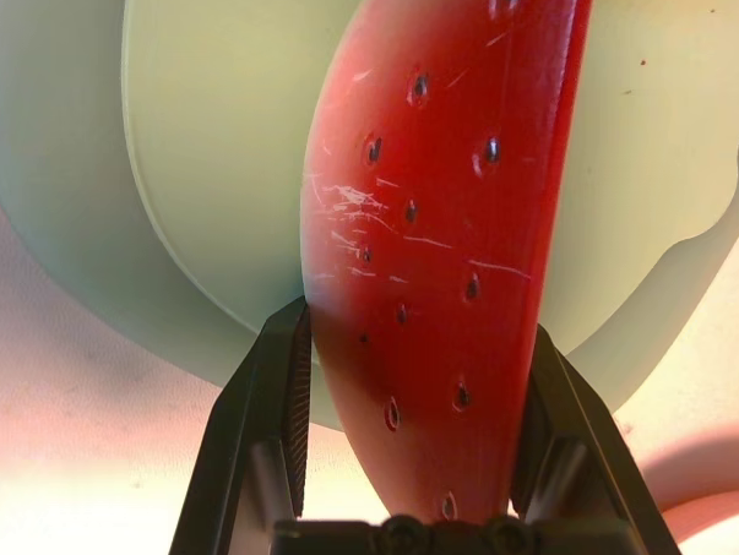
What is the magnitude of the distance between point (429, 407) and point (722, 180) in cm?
13.5

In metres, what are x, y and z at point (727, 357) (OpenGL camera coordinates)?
(0.132, -0.029, -0.179)

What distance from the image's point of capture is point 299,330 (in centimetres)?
10.8

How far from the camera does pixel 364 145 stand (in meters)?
0.098

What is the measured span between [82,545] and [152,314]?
76 mm

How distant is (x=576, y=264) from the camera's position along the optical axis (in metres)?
0.154

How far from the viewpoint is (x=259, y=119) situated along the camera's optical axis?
4.84 inches

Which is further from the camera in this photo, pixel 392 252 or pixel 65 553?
pixel 65 553

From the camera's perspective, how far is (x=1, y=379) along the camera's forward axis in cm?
12.4

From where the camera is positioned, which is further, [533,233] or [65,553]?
[65,553]

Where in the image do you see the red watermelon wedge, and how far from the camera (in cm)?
[444, 210], 8.6 cm

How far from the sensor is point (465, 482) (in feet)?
0.305

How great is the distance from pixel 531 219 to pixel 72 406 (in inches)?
5.02

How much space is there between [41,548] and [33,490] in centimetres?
2.1

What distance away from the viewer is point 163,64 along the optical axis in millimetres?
115

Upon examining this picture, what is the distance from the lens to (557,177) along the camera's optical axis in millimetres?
73

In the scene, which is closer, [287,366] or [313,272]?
[287,366]

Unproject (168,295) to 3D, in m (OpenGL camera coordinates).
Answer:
(-0.056, -0.005, -0.131)
